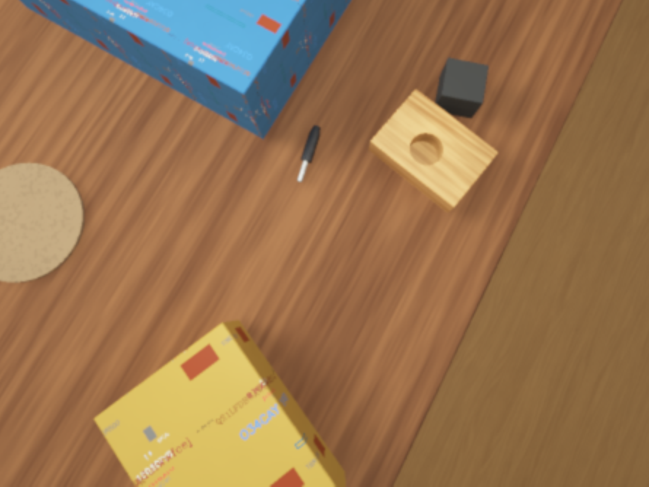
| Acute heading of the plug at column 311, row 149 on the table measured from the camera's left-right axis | 74° |
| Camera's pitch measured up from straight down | 7° |
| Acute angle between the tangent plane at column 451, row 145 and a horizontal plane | 1° |
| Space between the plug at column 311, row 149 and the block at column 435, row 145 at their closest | 1.6 in |
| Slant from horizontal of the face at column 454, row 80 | 0° |
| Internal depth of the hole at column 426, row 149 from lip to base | 0.8 in |
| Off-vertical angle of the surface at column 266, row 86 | 0° |
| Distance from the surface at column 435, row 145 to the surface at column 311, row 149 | 4.0 in |
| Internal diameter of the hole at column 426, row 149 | 1.0 in |
